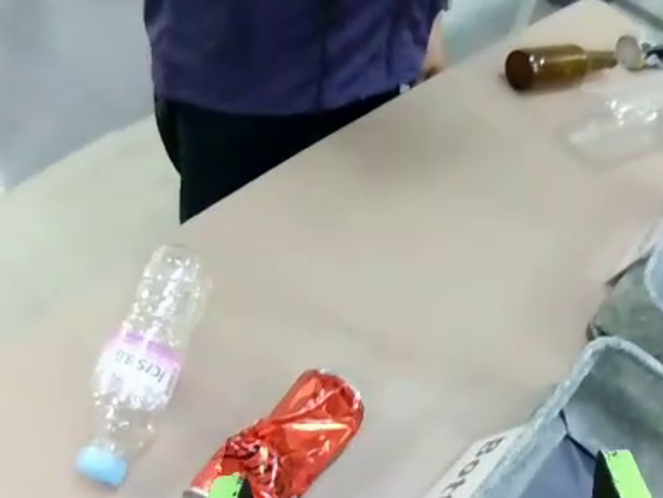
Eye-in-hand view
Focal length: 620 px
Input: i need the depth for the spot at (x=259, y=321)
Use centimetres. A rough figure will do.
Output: 48
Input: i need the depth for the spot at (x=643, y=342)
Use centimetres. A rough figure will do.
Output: 45
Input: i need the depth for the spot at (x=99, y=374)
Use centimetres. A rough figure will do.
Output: 38
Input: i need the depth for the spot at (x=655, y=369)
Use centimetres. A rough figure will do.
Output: 39
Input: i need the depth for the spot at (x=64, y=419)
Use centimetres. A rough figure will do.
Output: 40
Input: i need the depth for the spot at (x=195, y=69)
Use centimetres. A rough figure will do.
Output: 63
